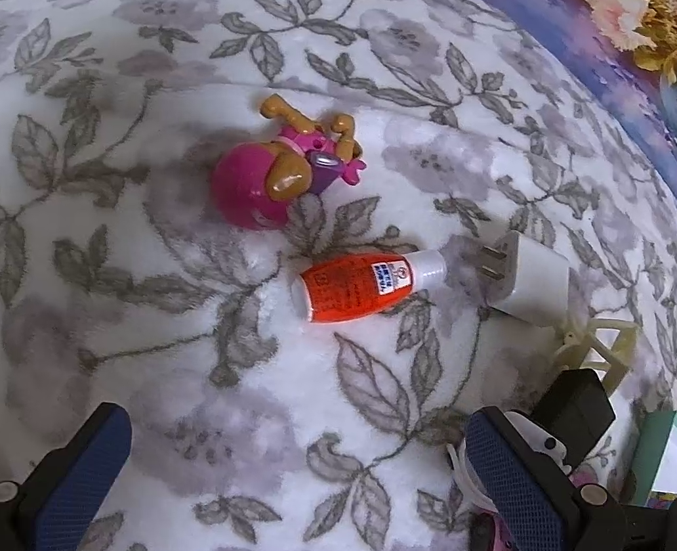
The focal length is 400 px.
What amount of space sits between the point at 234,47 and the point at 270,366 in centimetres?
18.5

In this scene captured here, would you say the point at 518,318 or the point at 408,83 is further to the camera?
the point at 408,83

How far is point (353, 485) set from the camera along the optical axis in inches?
6.51

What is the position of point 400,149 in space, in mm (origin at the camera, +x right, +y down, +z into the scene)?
(36, -72, 222)

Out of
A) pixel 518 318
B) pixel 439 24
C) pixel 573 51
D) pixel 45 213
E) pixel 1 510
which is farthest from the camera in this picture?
pixel 573 51

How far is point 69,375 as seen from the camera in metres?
0.139

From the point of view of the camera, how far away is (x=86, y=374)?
142mm

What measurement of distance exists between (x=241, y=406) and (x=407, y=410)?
77 mm

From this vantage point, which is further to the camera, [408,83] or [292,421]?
[408,83]

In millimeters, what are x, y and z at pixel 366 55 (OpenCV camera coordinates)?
(22, -146, 240)

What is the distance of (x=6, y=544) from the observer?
0.040 m

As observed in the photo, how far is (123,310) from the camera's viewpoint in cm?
15.5

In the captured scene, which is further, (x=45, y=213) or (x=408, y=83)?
(x=408, y=83)

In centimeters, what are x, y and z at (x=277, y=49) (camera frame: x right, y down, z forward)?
(-3.4, -14.0, 22.0)

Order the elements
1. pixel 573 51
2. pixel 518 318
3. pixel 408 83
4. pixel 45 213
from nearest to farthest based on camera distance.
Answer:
pixel 45 213 < pixel 518 318 < pixel 408 83 < pixel 573 51

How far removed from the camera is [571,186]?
0.250 m

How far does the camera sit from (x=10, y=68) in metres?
0.162

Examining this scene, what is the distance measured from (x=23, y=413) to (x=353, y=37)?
0.952 feet

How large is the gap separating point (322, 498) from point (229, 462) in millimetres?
45

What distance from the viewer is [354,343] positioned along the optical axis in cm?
18.4

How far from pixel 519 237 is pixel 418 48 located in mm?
159

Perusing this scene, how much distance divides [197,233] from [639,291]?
0.333m

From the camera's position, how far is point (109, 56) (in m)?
0.185
